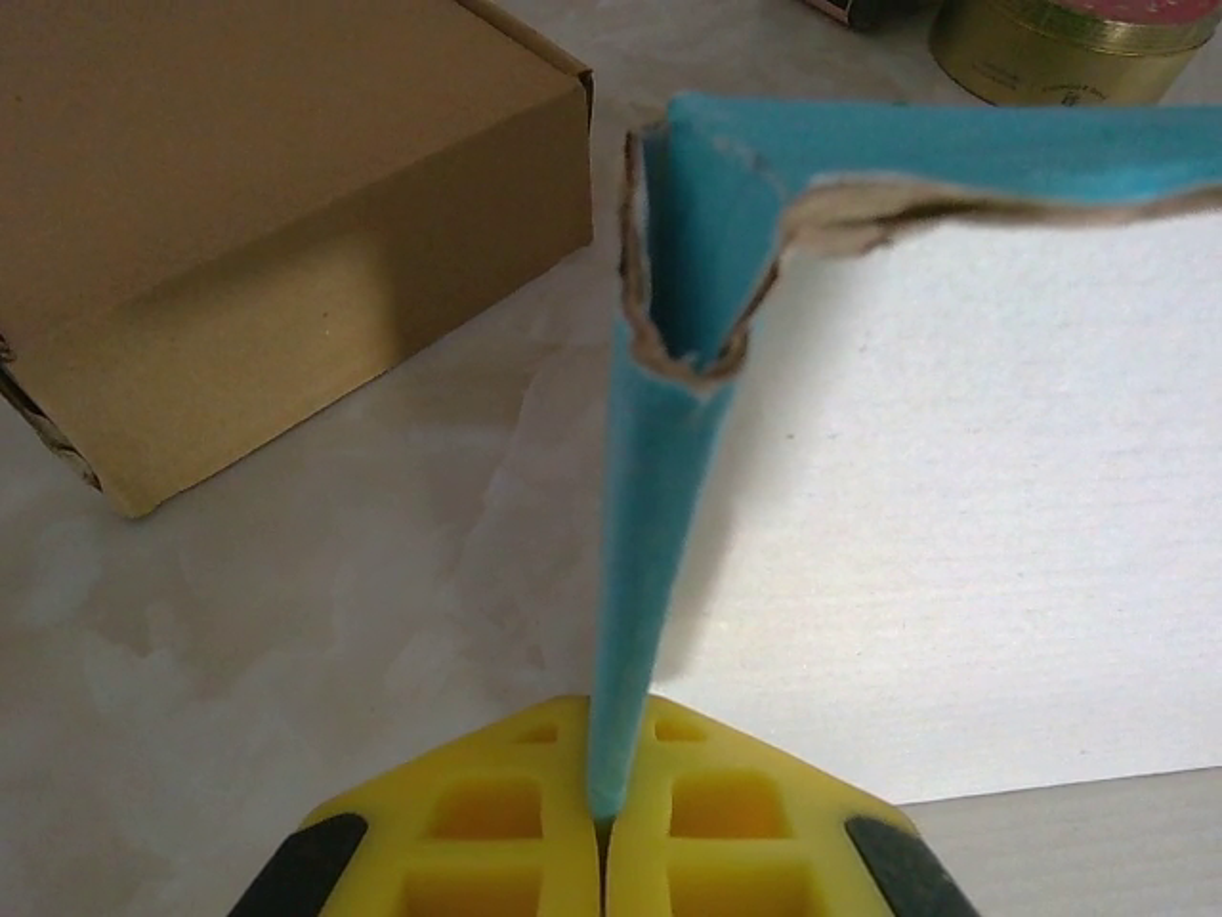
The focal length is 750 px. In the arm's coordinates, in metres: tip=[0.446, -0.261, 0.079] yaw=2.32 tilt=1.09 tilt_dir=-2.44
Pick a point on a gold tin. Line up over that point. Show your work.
Gold tin: at (1016, 52)
Where the gripper would land: (604, 739)
Gap right in the picture ≈ 0.160 m
Gap up in the picture ≈ 0.265 m
Picture right, in the arm's axes = (cos(yaw), sin(yaw)) = (cos(2.32), sin(2.32)) = (-0.681, 0.732)
Picture up, in the arm's axes = (-sin(yaw), cos(yaw)) = (-0.732, -0.681)
Move = gap right × picture right + gap up × picture up = 0.160 × (-0.681, 0.732) + 0.265 × (-0.732, -0.681) = (-0.303, -0.063) m
Target = tip + move = (0.446, -0.261) + (-0.303, -0.063) = (0.143, -0.324) m
Distance to move = √((-0.303)² + (-0.063)²) = 0.309 m
Lined up before the move (within 0.02 m)? 0.309 ≥ 0.02, so no
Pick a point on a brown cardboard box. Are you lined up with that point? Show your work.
Brown cardboard box: at (264, 195)
Where the gripper would land: (604, 739)
Gap right in the picture ≈ -0.072 m
Gap up in the picture ≈ 0.113 m
Picture right, in the arm's axes = (cos(yaw), sin(yaw)) = (cos(2.32), sin(2.32)) = (-0.681, 0.732)
Picture up, in the arm's axes = (-sin(yaw), cos(yaw)) = (-0.732, -0.681)
Move = gap right × picture right + gap up × picture up = -0.072 × (-0.681, 0.732) + 0.113 × (-0.732, -0.681) = (-0.034, -0.130) m
Target = tip + move = (0.446, -0.261) + (-0.034, -0.130) = (0.412, -0.391) m
Distance to move = √((-0.034)² + (-0.130)²) = 0.134 m
Lined up (within 0.02 m)? 0.134 ≥ 0.02, so no
